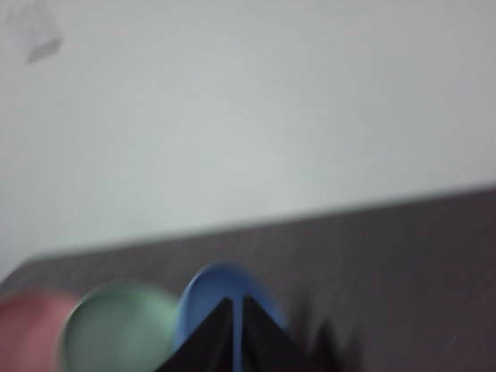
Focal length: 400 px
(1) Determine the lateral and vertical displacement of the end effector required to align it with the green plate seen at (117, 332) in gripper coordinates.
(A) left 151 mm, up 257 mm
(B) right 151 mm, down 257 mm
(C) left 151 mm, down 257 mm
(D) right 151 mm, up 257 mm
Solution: C
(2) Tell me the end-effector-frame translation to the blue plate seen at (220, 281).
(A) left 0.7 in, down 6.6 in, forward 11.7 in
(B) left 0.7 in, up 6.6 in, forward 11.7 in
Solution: A
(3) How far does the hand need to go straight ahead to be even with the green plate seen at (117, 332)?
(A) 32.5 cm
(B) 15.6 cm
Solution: A
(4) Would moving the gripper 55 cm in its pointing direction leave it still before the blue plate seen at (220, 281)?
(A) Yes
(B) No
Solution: B
